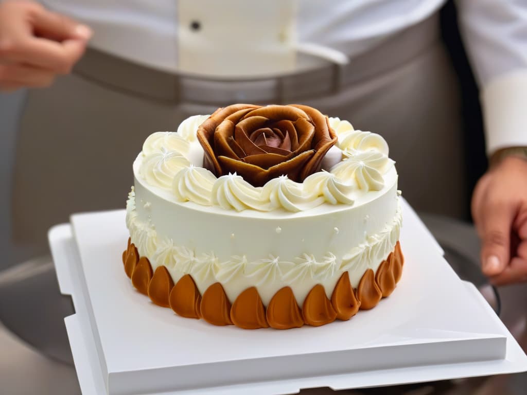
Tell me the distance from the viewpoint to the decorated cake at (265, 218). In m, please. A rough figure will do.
~0.79m
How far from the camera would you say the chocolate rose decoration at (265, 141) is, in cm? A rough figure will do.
~82cm
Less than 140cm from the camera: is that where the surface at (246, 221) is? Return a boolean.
true
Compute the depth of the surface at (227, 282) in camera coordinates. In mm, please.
~812mm
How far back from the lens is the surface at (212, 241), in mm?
~804mm
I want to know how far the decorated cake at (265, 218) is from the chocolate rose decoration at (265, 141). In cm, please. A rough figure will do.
~6cm
